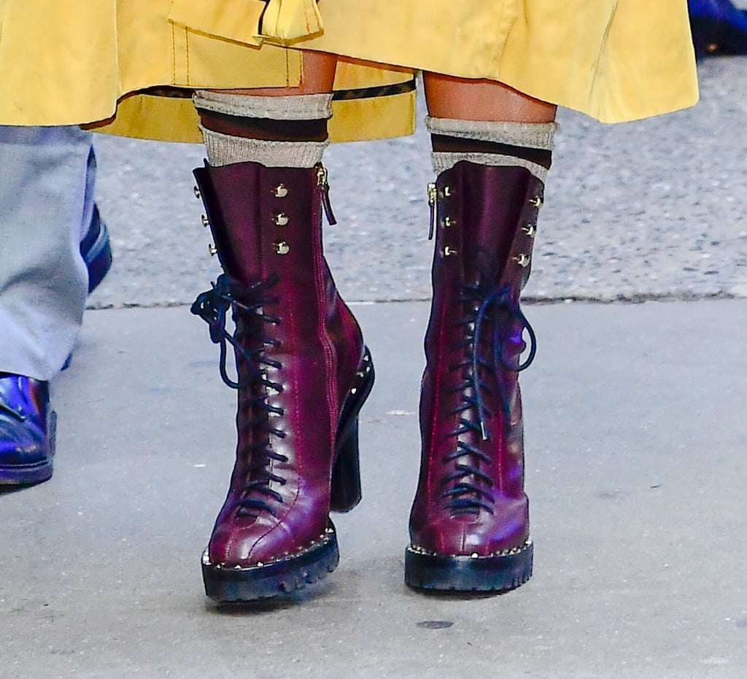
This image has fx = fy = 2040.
**Quick check: how far is the boot shaft near x=476, y=359 from the purple leather boot near x=281, y=381?**
0.15 meters

**Quick check: how far is the black shoelace near x=253, y=374 from the gray ribbed sock near x=263, y=111?**
0.20 meters

**Quick check: how far is the sock cuff near x=267, y=106 from pixel x=68, y=440?**
0.60 meters

